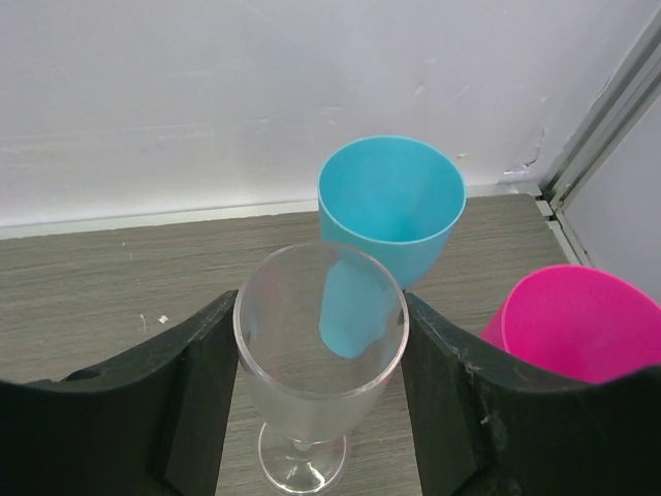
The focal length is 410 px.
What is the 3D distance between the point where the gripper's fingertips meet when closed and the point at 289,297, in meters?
0.011

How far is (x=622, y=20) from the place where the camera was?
32.6 centimetres

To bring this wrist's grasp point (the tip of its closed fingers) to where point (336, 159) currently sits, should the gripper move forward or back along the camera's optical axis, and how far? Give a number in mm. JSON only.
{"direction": "forward", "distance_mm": 91}

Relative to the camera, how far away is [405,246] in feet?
0.674

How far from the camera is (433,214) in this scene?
253mm

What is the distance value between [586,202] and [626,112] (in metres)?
0.103

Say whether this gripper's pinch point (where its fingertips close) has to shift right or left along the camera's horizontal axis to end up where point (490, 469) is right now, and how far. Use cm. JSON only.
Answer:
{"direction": "right", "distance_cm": 3.1}

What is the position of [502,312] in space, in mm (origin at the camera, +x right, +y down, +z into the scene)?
(82, 28, 186)

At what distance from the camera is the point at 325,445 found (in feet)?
0.987

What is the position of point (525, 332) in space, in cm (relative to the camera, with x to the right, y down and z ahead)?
(11.2, 4.5, 22.6)

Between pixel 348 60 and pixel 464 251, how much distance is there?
0.688 feet

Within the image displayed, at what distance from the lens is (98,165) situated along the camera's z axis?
37.4 cm

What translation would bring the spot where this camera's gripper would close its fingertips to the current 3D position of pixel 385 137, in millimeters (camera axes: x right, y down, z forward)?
(39, -88, 98)

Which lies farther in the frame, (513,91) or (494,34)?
(513,91)

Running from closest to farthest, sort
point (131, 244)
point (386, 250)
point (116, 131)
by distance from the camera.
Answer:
point (386, 250) < point (116, 131) < point (131, 244)

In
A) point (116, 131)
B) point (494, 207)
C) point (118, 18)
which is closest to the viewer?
point (118, 18)

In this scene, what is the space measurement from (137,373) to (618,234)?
472 millimetres

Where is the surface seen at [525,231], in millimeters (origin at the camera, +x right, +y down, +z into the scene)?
(208, -21, 419)

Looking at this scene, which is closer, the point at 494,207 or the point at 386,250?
the point at 386,250

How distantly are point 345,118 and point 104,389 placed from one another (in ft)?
1.131

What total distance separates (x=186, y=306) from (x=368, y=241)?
222 mm

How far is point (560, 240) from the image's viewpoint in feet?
1.421

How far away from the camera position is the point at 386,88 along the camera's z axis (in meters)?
0.349

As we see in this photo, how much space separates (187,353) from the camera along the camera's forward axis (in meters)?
0.090

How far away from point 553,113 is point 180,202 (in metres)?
0.389

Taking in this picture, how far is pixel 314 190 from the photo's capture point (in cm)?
44.0

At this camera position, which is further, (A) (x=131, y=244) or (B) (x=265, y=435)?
(A) (x=131, y=244)
